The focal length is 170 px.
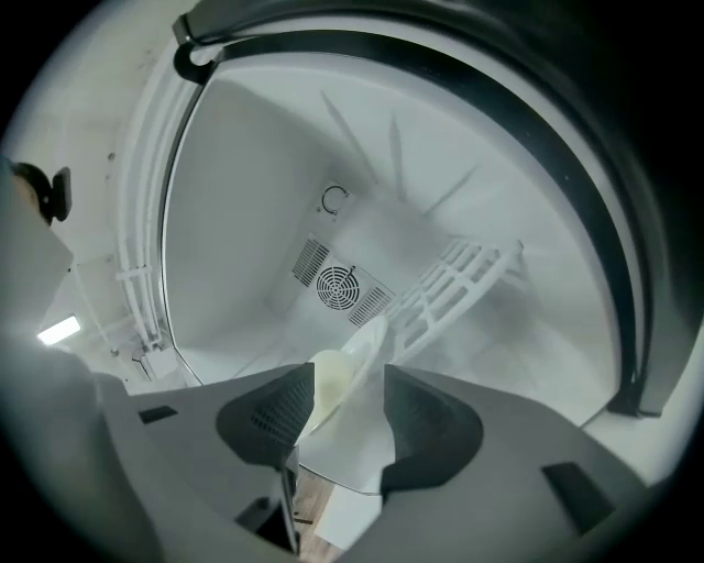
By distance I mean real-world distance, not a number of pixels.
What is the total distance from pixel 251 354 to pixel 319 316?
15.3 centimetres

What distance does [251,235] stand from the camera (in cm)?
21.5

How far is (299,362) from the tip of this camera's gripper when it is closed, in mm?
263

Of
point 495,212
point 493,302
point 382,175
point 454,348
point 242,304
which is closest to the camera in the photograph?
point 495,212

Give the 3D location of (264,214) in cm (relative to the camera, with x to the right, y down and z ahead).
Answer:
(-11.7, -9.5, 20.8)

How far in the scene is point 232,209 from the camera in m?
0.160

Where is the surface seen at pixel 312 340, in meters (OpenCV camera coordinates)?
(-0.078, 0.127, 0.353)

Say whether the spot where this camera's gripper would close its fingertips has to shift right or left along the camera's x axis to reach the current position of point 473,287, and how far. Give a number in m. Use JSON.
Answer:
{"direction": "right", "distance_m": 0.081}

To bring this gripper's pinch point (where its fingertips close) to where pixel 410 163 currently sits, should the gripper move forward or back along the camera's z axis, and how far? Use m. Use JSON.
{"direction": "back", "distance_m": 0.023}

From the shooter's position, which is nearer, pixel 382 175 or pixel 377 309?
pixel 382 175

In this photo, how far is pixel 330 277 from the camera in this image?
11.22 inches

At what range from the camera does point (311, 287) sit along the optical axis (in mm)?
315

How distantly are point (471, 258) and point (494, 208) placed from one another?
57mm

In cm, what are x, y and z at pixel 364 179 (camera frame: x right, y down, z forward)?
(2.3, -14.7, 21.3)

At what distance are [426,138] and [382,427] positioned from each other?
431mm

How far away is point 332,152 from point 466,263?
184mm

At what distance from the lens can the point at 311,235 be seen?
0.284m

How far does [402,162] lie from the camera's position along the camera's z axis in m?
0.090

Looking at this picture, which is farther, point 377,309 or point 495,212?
point 377,309

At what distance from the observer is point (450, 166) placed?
60 millimetres

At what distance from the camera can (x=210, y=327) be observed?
24.2 cm

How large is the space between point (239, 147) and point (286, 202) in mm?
114

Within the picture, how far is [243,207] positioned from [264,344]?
26.1 cm

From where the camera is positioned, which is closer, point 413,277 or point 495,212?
point 495,212

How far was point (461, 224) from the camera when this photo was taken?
11.8cm

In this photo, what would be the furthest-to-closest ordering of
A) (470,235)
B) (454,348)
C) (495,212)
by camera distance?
(454,348) → (470,235) → (495,212)

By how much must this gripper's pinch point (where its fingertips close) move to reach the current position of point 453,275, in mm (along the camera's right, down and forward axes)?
(91, -59, 14)
